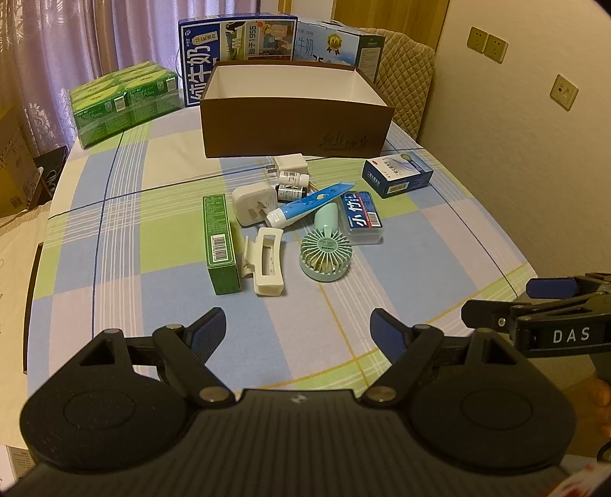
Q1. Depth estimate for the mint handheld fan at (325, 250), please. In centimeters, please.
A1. 33.8cm

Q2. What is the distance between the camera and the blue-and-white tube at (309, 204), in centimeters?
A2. 38.8cm

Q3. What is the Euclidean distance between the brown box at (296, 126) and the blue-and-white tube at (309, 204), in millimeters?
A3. 169mm

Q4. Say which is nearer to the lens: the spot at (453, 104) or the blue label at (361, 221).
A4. the blue label at (361, 221)

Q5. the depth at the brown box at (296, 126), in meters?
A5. 0.466m

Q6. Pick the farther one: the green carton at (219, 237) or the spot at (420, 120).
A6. the spot at (420, 120)

